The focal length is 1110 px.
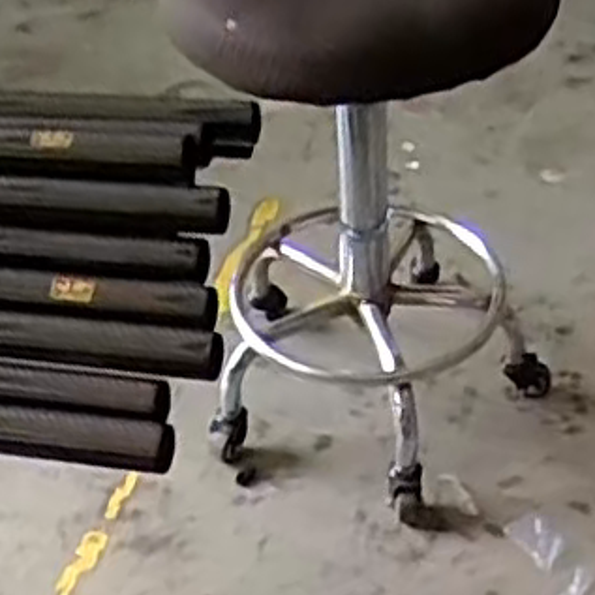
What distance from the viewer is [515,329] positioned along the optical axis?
115.0cm

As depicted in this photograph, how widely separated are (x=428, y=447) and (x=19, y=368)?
71.2cm

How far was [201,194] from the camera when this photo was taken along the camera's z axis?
512mm

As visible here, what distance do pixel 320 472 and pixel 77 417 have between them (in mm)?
686

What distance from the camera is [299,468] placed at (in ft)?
3.810

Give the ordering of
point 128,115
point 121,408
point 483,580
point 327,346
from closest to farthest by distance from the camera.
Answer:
point 121,408 → point 128,115 → point 483,580 → point 327,346

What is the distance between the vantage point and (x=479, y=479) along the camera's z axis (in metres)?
1.123

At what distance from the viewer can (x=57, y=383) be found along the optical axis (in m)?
0.502

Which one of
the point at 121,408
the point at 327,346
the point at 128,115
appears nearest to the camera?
the point at 121,408

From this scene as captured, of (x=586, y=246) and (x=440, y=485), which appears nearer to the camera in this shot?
(x=440, y=485)

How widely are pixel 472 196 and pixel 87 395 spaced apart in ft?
3.663

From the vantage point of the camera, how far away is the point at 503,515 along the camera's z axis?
1.093 m

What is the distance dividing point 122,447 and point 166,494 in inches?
26.80

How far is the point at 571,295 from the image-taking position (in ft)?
4.253

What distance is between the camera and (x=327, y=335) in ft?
4.068

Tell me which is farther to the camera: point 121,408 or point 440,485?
point 440,485

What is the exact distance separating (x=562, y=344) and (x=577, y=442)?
146mm

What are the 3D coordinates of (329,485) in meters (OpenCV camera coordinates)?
(0.033, 0.194, 1.137)

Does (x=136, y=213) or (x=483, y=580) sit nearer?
(x=136, y=213)

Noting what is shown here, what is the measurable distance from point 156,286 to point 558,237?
94.0 centimetres

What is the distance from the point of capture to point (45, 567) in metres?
1.085

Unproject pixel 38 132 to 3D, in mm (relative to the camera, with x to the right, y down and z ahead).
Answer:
(-122, -77, 534)

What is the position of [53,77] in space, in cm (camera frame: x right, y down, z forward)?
(-39.4, -35.4, 184.3)
